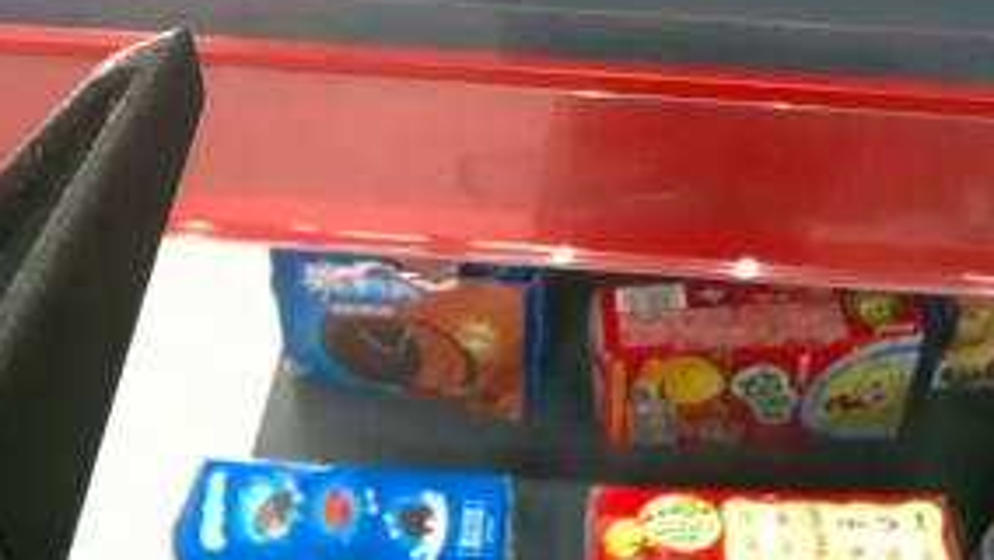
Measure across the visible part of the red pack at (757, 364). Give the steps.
True size ≈ 16.2 cm
Edges: (596, 364), (925, 364)
Apparent size = 925 − 596 = 329 px
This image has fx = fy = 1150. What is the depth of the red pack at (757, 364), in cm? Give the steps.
Depth = focal length × true size / apparent size = 1150 × 16.2 / 329 = 56.6 cm
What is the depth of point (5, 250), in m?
0.10
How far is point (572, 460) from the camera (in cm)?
60.2
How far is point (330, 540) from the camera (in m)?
0.49
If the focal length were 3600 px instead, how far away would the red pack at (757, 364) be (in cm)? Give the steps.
Depth = focal length × true size / apparent size = 3600 × 16.2 / 329 = 177.3 cm
